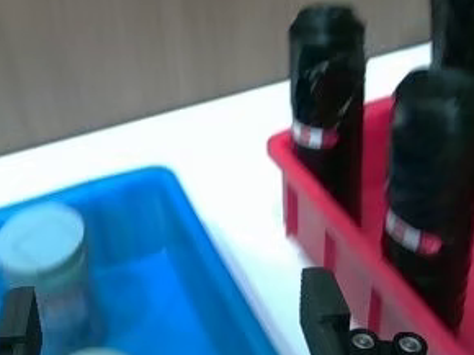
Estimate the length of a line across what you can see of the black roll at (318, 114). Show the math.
Actual size ≈ 3.8 cm
Opposite edges: (293, 114), (362, 114)
Size in pixels = 362 − 293 = 69 px
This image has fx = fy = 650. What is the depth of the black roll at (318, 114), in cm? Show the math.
Distance = focal length × actual size / size in pixels = 650 × 3.8 / 69 = 35.8 cm
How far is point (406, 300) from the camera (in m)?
0.293
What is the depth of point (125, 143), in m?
0.546
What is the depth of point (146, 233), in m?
0.412
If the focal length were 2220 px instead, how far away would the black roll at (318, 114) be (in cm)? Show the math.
Distance = focal length × actual size / size in pixels = 2220 × 3.8 / 69 = 122.3 cm
